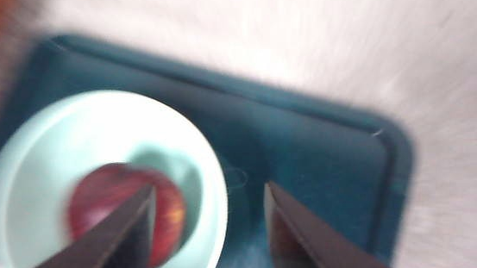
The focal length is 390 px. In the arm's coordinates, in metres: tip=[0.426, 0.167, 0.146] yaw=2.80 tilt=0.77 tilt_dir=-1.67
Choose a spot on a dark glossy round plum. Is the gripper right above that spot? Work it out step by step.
Dark glossy round plum: pixel (167, 218)
Spot straight below the gripper: (252, 224)
Error right in the picture ≈ -0.038 m
Error up in the picture ≈ 0.000 m
Picture right, in the arm's axes = (cos(yaw), sin(yaw)) = (cos(2.80), sin(2.80)) = (-0.942, 0.335)
Picture up, in the arm's axes = (-sin(yaw), cos(yaw)) = (-0.335, -0.942)
Move = error right * picture right + error up * picture up = -0.038 * (-0.942, 0.335) + 0.000 * (-0.335, -0.942) = (0.036, -0.013) m
Target = tip + move = (0.426, 0.167) + (0.036, -0.013) = (0.462, 0.154) m
Distance to move = sqrt(0.036^2 + (-0.013)^2) = 0.038 m
Lined up (within 0.02 m)? 0.038 >= 0.02, so no
